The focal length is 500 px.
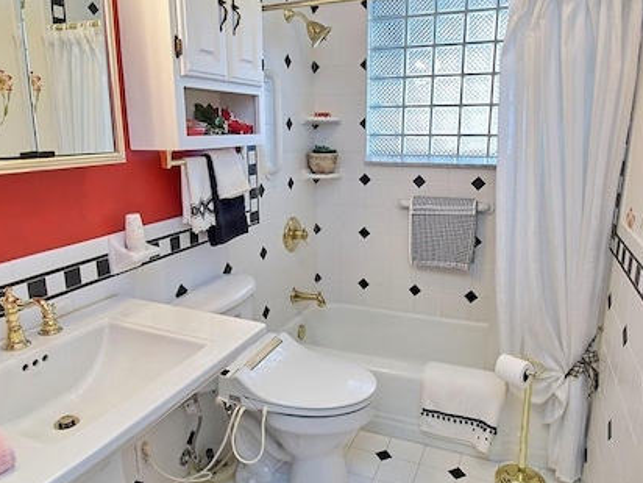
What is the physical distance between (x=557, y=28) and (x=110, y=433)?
1935 mm

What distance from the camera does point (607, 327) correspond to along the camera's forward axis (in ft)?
5.82

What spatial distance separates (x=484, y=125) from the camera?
254cm

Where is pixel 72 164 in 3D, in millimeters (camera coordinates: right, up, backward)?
(-677, 208, -1369)

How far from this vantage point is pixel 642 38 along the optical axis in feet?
5.39

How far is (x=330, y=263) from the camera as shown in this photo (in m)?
2.99

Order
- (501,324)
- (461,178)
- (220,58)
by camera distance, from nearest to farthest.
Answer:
(220,58)
(501,324)
(461,178)

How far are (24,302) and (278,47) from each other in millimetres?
1659

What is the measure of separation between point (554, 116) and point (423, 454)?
4.98 feet

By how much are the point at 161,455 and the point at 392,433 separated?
40.8 inches

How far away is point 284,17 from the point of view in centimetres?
240

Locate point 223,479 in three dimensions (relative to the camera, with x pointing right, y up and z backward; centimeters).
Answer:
(-40, -97, -204)

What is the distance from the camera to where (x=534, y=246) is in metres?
1.95

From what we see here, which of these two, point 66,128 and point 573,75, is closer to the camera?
point 66,128

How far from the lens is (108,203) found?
5.16 ft

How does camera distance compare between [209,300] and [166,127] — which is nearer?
[166,127]

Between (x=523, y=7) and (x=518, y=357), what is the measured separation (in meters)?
1.39

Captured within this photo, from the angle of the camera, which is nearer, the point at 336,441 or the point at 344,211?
the point at 336,441

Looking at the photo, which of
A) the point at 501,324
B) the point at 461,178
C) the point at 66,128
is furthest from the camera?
the point at 461,178

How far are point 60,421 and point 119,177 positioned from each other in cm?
75

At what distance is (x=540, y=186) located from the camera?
193cm

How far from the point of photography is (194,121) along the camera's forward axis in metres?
1.73

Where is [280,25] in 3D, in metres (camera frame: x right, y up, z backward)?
(-0.20, 1.04, -2.41)
